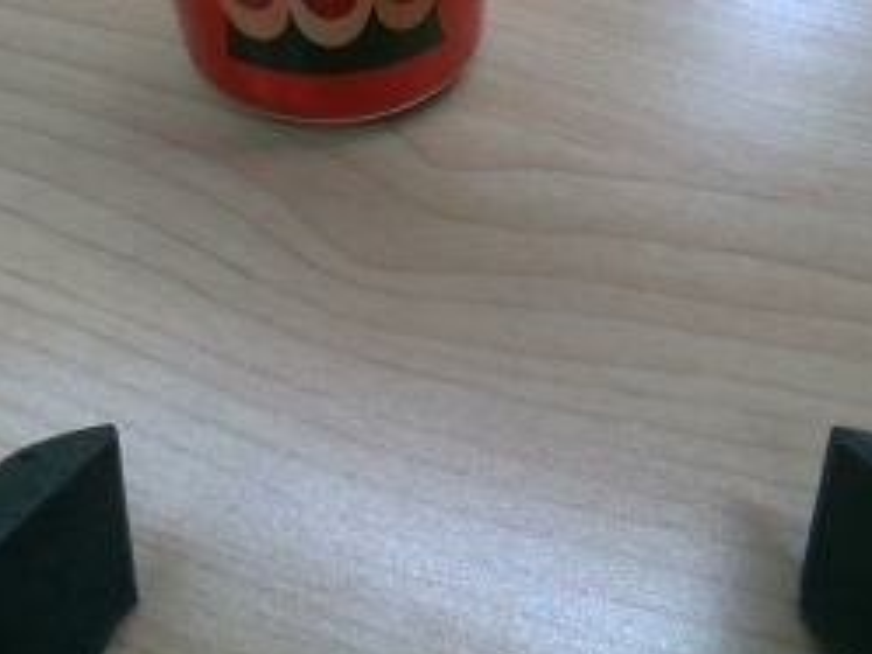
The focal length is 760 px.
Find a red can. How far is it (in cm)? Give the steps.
Position in the image: (313, 61)
Edges: (194, 61), (467, 61)
Size in the image = 467 - 194 = 273 px
Real size ≈ 4.8 cm
Depth = focal length · real size / size in the image = 760 · 4.8 / 273 = 13.4 cm
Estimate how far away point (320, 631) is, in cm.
9.8
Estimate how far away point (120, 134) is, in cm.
13.9
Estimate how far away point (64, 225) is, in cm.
12.9
